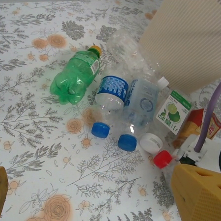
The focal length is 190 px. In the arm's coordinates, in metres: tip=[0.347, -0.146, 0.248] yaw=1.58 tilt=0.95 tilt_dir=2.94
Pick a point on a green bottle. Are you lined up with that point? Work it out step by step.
Green bottle: pixel (75, 79)
Going straight down, the gripper lands at: (47, 193)
Offset right in the image ≈ 0.028 m
Offset up in the image ≈ 0.175 m
Image right, in the arm's axes = (cos(yaw), sin(yaw)) = (cos(1.58), sin(1.58)) = (-0.009, 1.000)
Image up, in the arm's axes = (-sin(yaw), cos(yaw)) = (-1.000, -0.009)
Move = offset right × image right + offset up × image up = 0.028 × (-0.009, 1.000) + 0.175 × (-1.000, -0.009) = (-0.175, 0.026) m
Target = tip + move = (0.347, -0.146) + (-0.175, 0.026) = (0.172, -0.120) m
Length of the move = √((-0.175)² + 0.026²) = 0.177 m
Lined up (within 0.02 m)? 0.177 ≥ 0.02, so no
